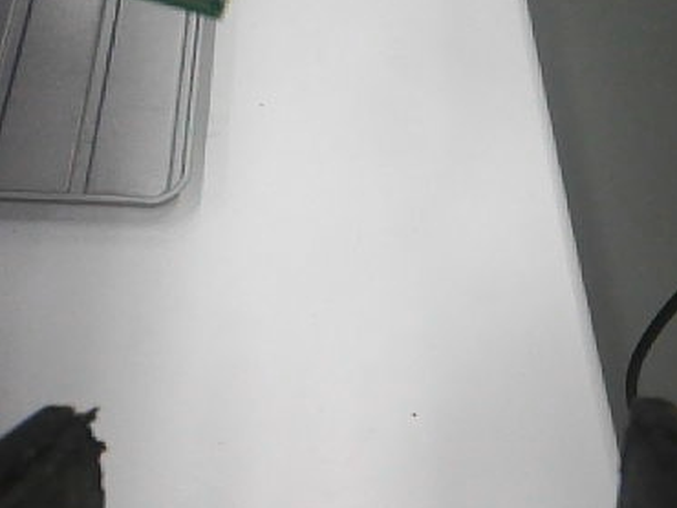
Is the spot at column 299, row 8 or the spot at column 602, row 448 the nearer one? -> The spot at column 602, row 448.
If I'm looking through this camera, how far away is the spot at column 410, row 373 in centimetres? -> 37.2 cm.
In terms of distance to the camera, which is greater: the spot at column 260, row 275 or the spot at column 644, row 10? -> The spot at column 644, row 10.
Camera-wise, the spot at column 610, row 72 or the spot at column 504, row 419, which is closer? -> The spot at column 504, row 419.
